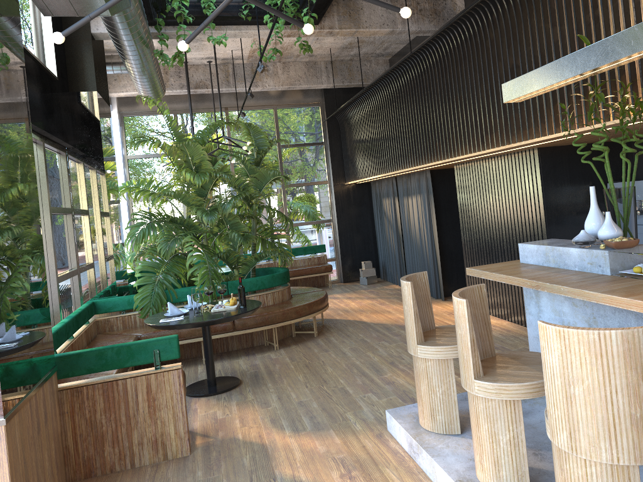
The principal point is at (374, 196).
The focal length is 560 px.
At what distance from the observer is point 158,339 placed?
12.9 feet

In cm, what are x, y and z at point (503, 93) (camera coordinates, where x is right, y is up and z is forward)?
(101, 81, 438)

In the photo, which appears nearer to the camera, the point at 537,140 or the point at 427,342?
the point at 427,342

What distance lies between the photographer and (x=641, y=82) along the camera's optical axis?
3.80 metres

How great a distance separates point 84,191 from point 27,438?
4.00 m

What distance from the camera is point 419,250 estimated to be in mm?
9302

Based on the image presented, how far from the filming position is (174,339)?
396cm

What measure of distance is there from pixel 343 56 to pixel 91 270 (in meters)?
6.10

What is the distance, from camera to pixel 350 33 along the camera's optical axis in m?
7.69

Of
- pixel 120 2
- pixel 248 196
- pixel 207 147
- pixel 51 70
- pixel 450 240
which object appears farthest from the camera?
pixel 207 147

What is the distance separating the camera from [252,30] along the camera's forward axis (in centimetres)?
715

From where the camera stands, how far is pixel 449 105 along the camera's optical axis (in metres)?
6.68

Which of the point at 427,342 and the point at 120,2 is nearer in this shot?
the point at 427,342

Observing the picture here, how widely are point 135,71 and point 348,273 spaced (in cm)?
616

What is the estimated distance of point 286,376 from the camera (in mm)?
5555

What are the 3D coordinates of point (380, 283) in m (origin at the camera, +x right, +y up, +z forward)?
(0.12, -1.71, 10.97)

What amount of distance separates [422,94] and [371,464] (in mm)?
5022

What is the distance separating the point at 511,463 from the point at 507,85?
2.70 meters

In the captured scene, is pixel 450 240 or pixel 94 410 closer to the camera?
pixel 94 410

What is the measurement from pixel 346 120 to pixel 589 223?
780cm

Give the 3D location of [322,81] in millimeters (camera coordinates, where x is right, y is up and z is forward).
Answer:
(-1020, 2242, 10849)

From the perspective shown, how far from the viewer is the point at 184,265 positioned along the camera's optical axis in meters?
7.07

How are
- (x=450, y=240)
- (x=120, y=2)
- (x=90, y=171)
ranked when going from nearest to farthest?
(x=120, y=2) < (x=90, y=171) < (x=450, y=240)
